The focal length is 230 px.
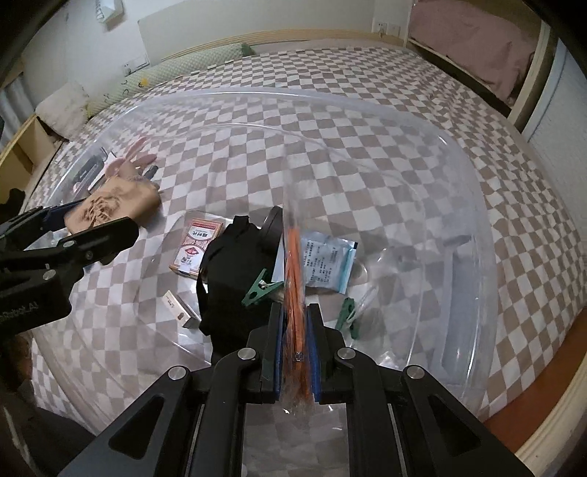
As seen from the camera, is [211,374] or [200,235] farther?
[200,235]

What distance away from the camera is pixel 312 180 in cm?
37.0

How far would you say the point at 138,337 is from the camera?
26.1 cm

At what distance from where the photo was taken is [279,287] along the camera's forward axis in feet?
0.822

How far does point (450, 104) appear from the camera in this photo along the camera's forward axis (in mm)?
496

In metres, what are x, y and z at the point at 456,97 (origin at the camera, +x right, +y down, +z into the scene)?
(0.587, -0.564, 0.519)

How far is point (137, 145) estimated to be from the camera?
37.4 centimetres

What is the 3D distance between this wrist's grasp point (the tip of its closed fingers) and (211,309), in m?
0.144

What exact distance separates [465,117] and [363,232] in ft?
1.985

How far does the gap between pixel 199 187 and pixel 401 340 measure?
1.342 ft

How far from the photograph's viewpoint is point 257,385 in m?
0.067

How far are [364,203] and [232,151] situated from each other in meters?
0.285

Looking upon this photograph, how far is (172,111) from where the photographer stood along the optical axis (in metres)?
0.545

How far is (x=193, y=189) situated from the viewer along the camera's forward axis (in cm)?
38.3

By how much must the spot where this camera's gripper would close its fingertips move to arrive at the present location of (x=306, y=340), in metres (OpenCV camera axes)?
(0.004, 0.003, -0.032)

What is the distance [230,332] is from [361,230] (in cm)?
22.5

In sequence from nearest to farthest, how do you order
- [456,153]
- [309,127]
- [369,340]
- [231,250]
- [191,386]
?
[191,386]
[456,153]
[369,340]
[231,250]
[309,127]

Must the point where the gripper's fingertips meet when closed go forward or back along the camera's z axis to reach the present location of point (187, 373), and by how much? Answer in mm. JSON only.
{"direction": "back", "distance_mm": 65}

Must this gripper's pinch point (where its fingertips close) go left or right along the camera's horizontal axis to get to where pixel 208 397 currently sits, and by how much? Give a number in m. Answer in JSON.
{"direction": "left", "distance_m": 0.027}

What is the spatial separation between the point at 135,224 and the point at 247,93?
14.8cm

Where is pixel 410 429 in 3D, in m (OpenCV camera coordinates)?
(0.035, 0.054, 0.047)

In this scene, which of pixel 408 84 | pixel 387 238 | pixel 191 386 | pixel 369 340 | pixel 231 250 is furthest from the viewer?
pixel 408 84

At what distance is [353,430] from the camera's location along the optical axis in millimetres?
47

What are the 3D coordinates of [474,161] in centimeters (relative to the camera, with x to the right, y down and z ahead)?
(42.6, -21.8, 38.3)

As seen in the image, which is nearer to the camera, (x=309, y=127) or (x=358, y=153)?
(x=358, y=153)

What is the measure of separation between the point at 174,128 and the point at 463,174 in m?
0.652

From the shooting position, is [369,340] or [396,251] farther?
[396,251]
